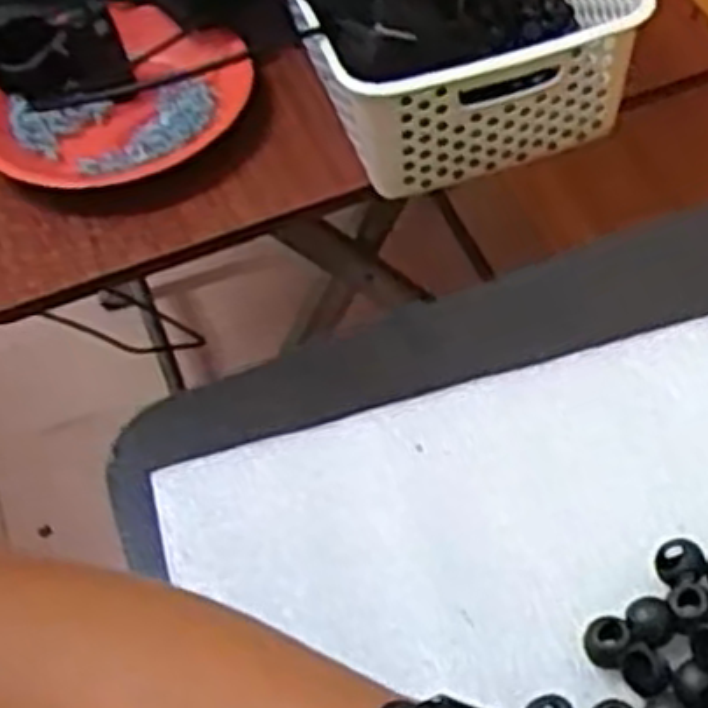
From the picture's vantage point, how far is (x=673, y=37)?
0.888m

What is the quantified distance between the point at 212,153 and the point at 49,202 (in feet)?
0.400

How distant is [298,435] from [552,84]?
41.6cm

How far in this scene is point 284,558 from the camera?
0.416 metres

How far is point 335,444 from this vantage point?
440mm

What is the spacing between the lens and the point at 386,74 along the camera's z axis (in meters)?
0.723

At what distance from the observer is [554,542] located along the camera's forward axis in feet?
1.323

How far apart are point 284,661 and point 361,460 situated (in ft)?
0.361

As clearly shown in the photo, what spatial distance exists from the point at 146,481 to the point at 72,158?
50.5 centimetres

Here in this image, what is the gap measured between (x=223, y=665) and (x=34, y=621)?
5.6 cm

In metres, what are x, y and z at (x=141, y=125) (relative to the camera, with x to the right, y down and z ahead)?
(-0.156, -0.168, 0.897)

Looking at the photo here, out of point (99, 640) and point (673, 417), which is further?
point (673, 417)

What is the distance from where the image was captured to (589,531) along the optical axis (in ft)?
1.323

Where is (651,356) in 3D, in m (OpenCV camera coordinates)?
(0.112, 0.001, 0.447)

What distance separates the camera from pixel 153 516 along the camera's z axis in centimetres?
43.2

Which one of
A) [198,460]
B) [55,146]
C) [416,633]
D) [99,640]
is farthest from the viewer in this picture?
[55,146]

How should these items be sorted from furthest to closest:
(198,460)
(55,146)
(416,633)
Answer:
(55,146) → (198,460) → (416,633)

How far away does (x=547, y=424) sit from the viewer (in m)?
0.437

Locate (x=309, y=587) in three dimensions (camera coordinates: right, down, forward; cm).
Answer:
(-1.4, 7.8, 40.7)

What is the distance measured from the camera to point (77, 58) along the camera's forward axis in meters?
0.898

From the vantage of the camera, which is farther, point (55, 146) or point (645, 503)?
point (55, 146)

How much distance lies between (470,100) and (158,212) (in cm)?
23.0
